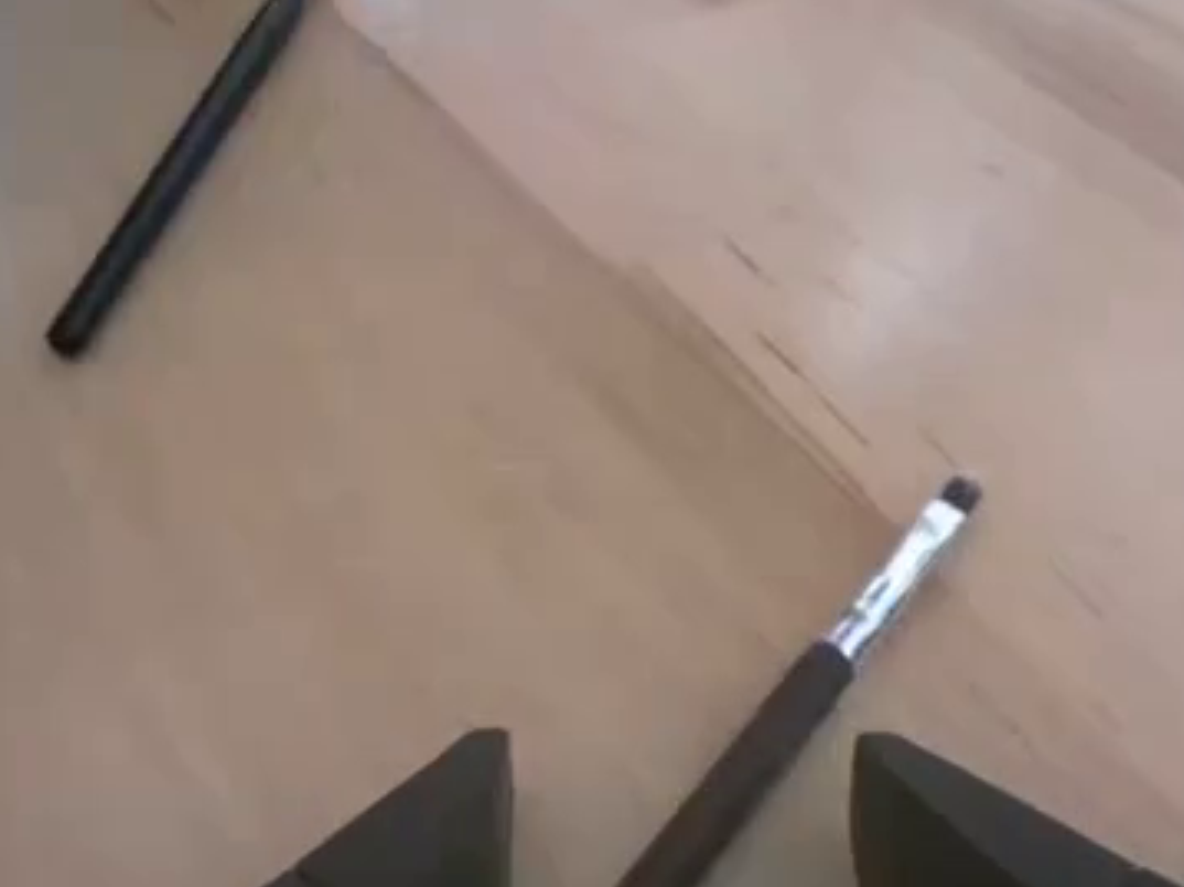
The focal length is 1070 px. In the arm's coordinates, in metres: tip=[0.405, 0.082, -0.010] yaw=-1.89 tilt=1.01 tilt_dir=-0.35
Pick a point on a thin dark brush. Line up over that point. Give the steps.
Thin dark brush: pixel (815, 709)
Where the gripper would land: (685, 798)
Error right in the image ~ 0.015 m
Error up in the image ~ 0.012 m
Image right, in the arm's axes = (cos(yaw), sin(yaw)) = (cos(-1.89), sin(-1.89)) = (-0.314, -0.949)
Image up, in the arm's axes = (-sin(yaw), cos(yaw)) = (0.949, -0.314)
Move = error right * image right + error up * image up = 0.015 * (-0.314, -0.949) + 0.012 * (0.949, -0.314) = (0.007, -0.018) m
Goal = tip + move = (0.405, 0.082) + (0.007, -0.018) = (0.412, 0.064) m
Distance to move = sqrt(0.007**2 + (-0.018)**2) = 0.019 m
Lined up before the move (within 0.02 m)? 0.019 < 0.02, so yes
